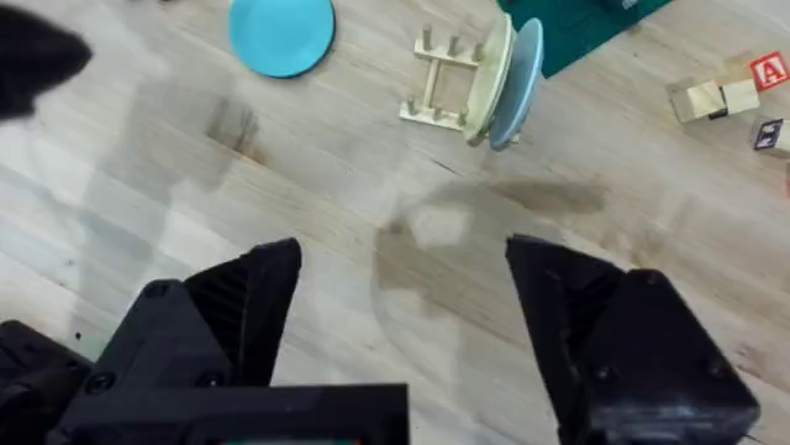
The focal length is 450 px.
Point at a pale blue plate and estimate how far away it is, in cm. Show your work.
Position in the image: (280, 29)
Edge pixels: (230, 38), (332, 38)
Size in pixels = 332 - 230 = 102 px
True size ~ 11.2 cm
Depth = focal length * true size / size in pixels = 450 * 11.2 / 102 = 49.4 cm
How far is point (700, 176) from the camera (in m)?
0.463
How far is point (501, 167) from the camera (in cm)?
47.7
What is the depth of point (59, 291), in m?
0.511
